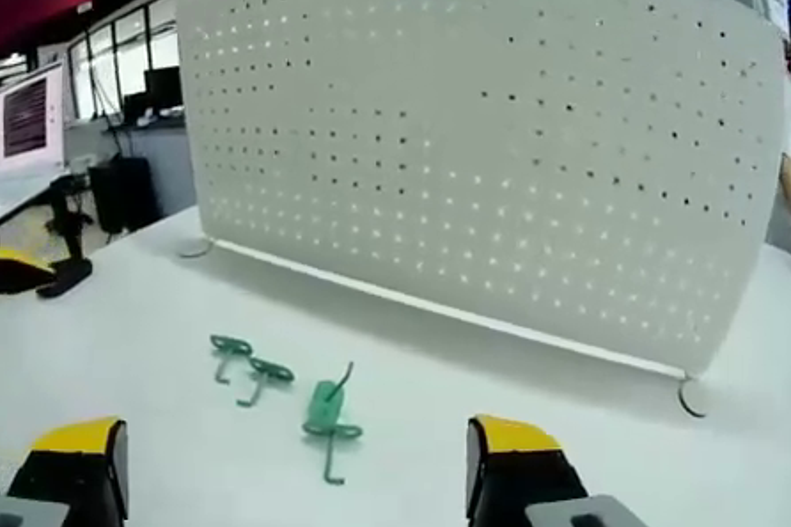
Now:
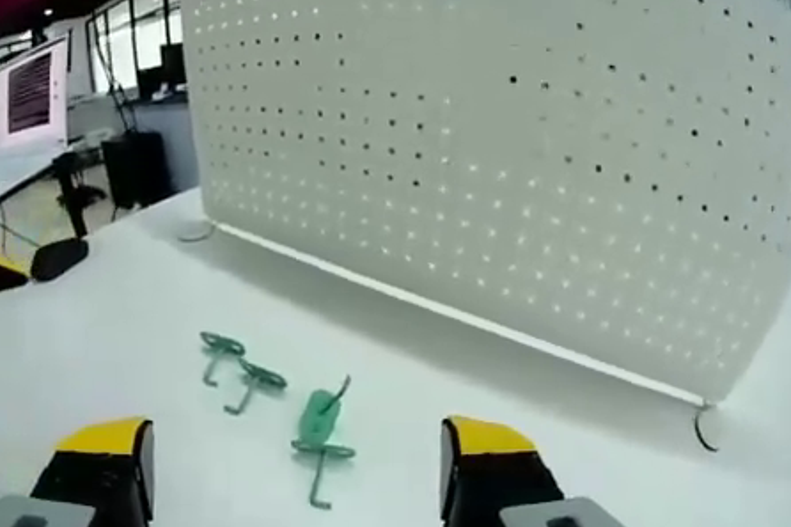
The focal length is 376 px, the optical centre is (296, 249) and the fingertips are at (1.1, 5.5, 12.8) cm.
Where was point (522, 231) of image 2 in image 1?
[498, 229]
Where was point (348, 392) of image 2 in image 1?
[350, 380]
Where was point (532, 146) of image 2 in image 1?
[507, 152]
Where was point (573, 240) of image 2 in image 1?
[546, 233]
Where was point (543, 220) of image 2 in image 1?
[517, 218]
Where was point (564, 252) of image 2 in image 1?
[539, 245]
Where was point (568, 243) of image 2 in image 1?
[542, 237]
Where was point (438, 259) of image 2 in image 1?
[425, 259]
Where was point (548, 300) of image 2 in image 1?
[527, 290]
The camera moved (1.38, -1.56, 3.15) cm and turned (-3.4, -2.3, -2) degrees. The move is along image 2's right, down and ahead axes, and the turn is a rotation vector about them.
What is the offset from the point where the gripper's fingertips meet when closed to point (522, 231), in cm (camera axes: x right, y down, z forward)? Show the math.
Same point in image 1: (498, 229)
Lens distortion: large, but it has little effect on this depth
With the camera's turn undone = (498, 229) rotated by (3.4, 2.3, 2) degrees = (520, 213)
Disparity in y = 213 - 231 = -18 px
Pixels from centre = 213 - 249 = -36 px
Depth = (focal length * move down - pixels from centre * move ahead) / disparity = (376 * (-1.56) - (-36) * 3.15) / (-18) = (-586.56 - (-113.4)) / (-18) = -473.16 / (-18) = 26.3 cm
Right of the camera ~ 18.1 cm
Down from the camera ~ -1.5 cm
From the fingertips = (right, down, depth) - fingertips = (18.1, -1.5, 26.3) - (1.1, 5.5, 12.8) = (17.0, -7.0, 13.5) cm
If I closed now, would that point be between the fingertips? no
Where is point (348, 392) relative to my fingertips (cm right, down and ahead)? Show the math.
Same point in image 1: (350, 380)
Lens distortion: small
With the camera's turn undone = (350, 380) rotated by (3.4, 2.3, 2) degrees = (360, 358)
Disparity in y = 358 - 392 = -34 px
Pixels from centre = 358 - 249 = 109 px
Depth = (focal length * move down - pixels from centre * move ahead) / disparity = (376 * (-1.56) - 109 * 3.15) / (-34) = (-586.56 - 343.35) / (-34) = -929.91 / (-34) = 27.4 cm
Right of the camera ~ 4.0 cm
Down from the camera ~ 11.1 cm
From the fingertips = (right, down, depth) - fingertips = (4.0, 11.1, 27.4) - (1.1, 5.5, 12.8) = (2.9, 5.6, 14.6) cm
If I closed now, would that point be between the fingertips? no
